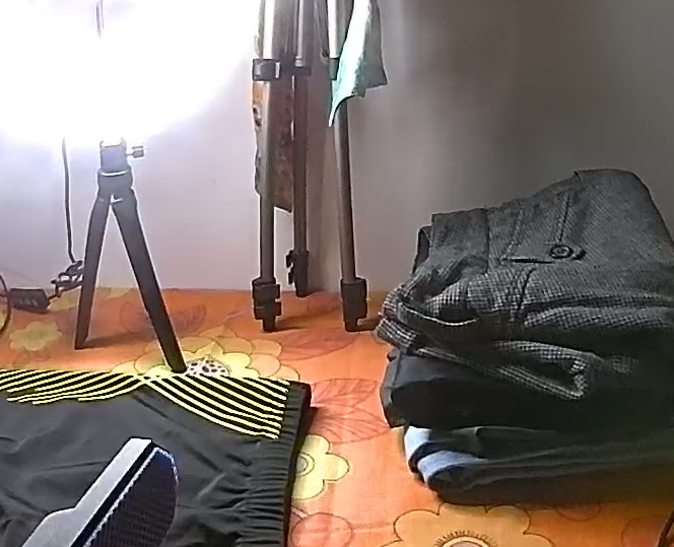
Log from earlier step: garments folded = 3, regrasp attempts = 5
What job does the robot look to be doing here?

Folding and stacking clothes

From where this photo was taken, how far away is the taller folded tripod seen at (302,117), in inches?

That's 22.6 in.

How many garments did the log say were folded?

3 garments

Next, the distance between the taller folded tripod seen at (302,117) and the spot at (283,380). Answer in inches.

Best guess: 9.6 in.

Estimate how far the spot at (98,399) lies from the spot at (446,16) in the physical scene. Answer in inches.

~18.8 in

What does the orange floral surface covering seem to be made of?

It looks like printed fabric.

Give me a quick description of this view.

A stack of folded clothes and a black garment with yellow stripes lie on an orange floral cloth, with two tripods and a bright light behind them.

